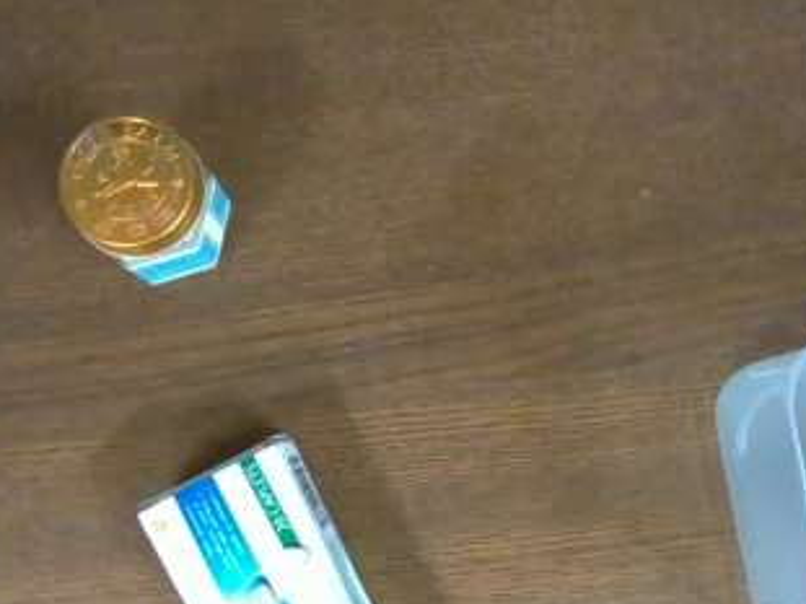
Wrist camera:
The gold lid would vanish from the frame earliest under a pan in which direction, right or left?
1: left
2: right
2
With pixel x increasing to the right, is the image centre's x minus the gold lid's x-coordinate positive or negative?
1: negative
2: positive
2
